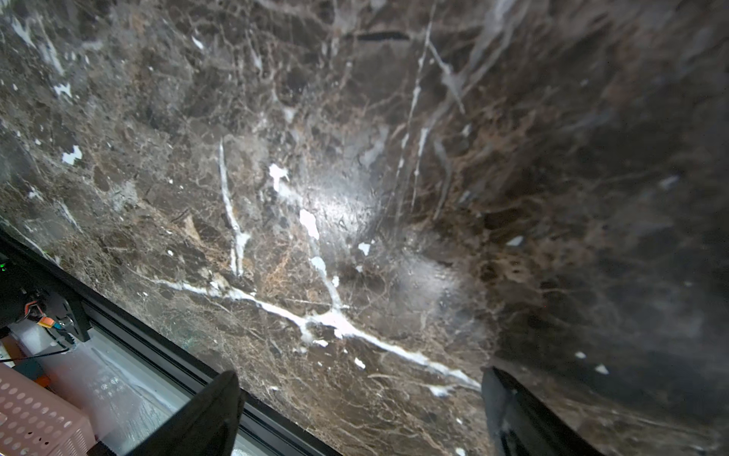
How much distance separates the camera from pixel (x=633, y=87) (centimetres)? I'd say 6.4 centimetres.
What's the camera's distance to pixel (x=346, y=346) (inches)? It's 5.5 inches away.
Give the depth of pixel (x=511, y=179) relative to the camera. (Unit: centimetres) Close to 8.1 centimetres.
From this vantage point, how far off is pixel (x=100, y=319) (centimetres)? 28.0 centimetres.
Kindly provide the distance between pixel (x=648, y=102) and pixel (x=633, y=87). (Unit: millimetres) Around 5 millimetres.
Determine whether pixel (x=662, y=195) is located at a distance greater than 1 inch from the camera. yes
